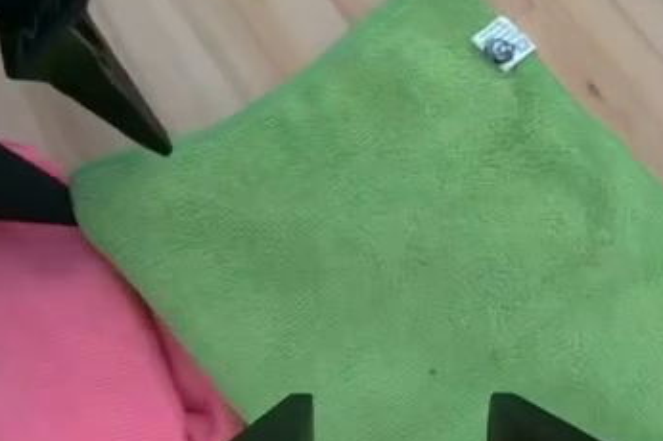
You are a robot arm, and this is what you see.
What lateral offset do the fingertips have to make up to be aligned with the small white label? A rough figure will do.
right by 5 cm
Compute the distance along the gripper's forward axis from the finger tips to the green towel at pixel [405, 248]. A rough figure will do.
15 cm
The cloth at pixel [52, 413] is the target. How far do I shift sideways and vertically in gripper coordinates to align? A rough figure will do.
left by 12 cm and down by 6 cm
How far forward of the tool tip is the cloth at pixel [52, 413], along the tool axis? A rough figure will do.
11 cm
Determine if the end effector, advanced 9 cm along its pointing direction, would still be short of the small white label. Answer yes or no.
yes
